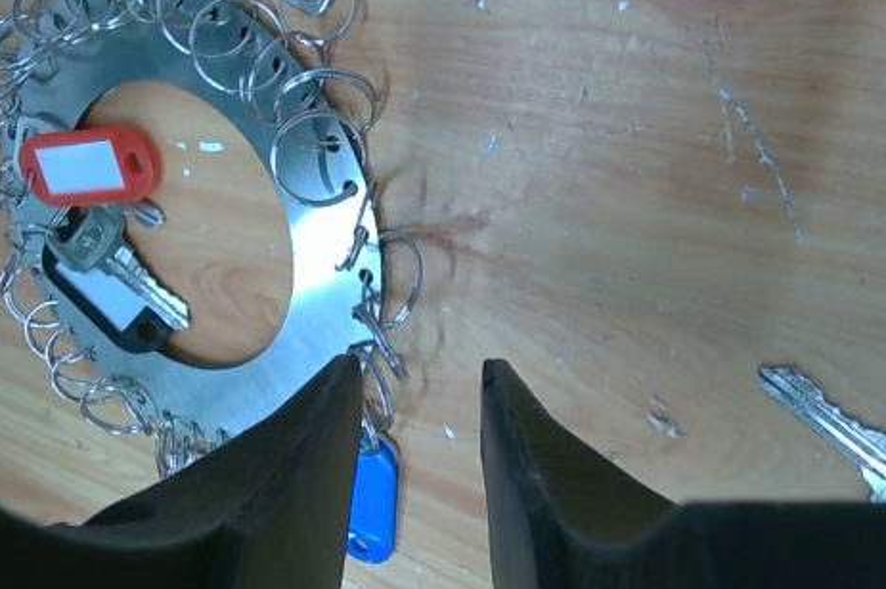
From the camera's view, relative to the blue tag at (374, 500), the red tag at (106, 165) is on the left.
The vertical direction in the picture that takes the red tag at (106, 165) to the blue tag at (374, 500) is down.
